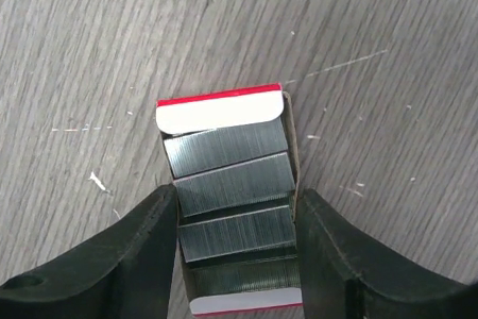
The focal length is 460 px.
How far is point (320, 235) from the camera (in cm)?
10.0
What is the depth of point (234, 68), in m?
0.144
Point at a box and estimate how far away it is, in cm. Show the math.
Location: (228, 135)
Endpoints: (220, 91), (253, 309)
Size in the image = √((253 - 220)² + (309 - 91)²) = 220 px
Real size ≈ 7.0 cm
Depth = focal length · real size / size in the image = 460 · 7.0 / 220 = 14.6 cm
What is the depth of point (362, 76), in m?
0.144
